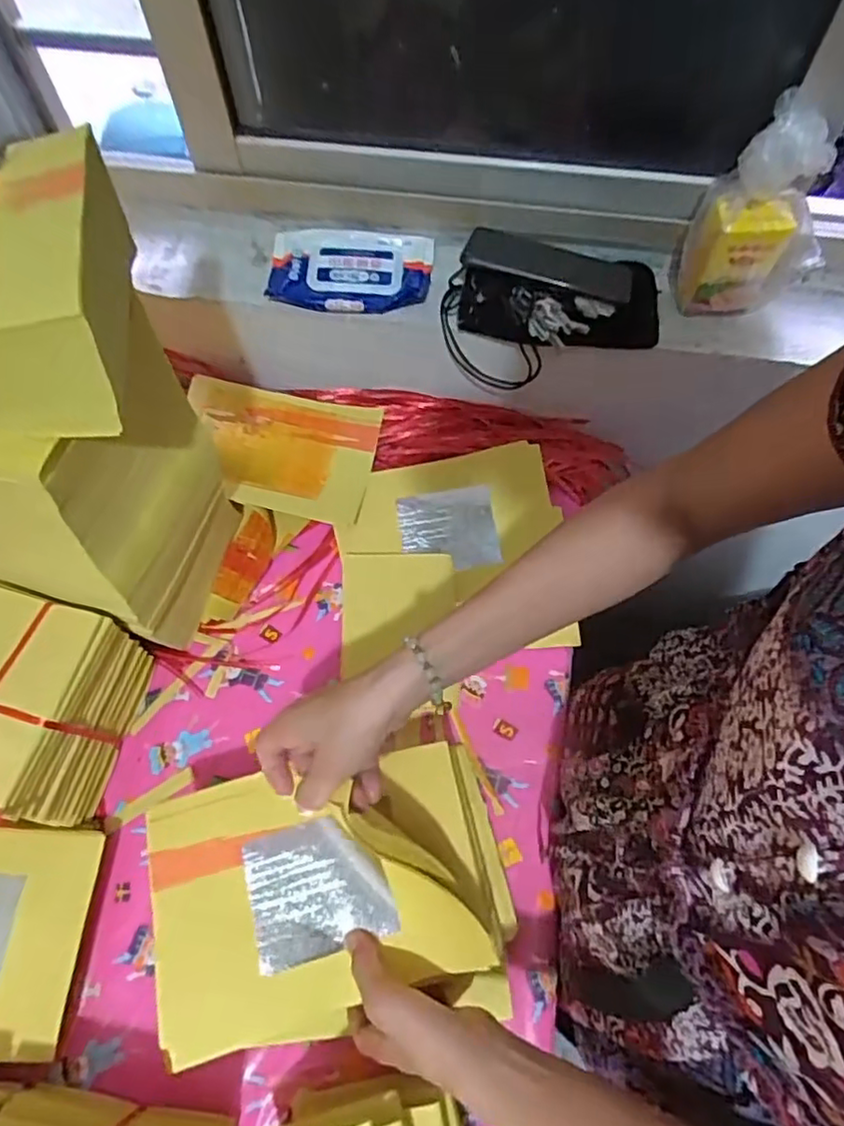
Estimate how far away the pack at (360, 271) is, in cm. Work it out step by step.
Edge pixels: (270, 266), (431, 278)
Real size: about 17.2 cm
Size in pixels = sqrt((431 - 270)^2 + (278 - 266)^2) = 161 px
Focal length: about 630 px
Distance from the camera = focal length * real size / size in pixels = 630 * 17.2 / 161 = 67.3 cm
